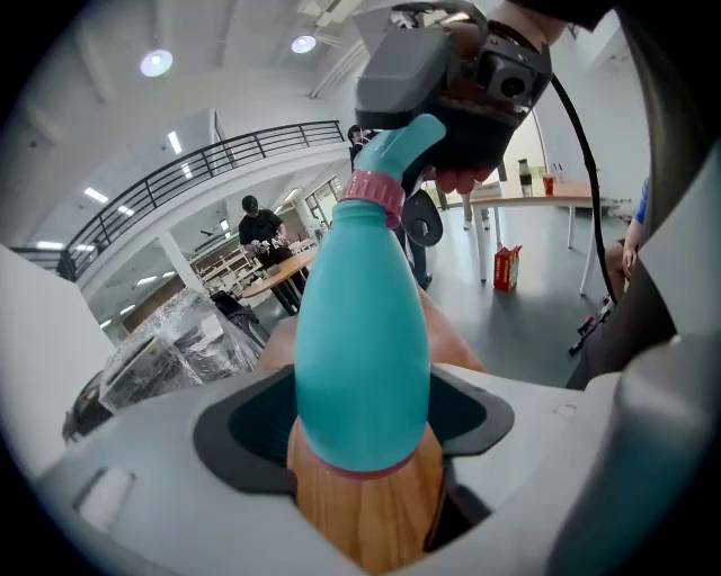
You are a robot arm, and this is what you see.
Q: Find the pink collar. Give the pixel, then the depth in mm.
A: (374, 190), 60 millimetres
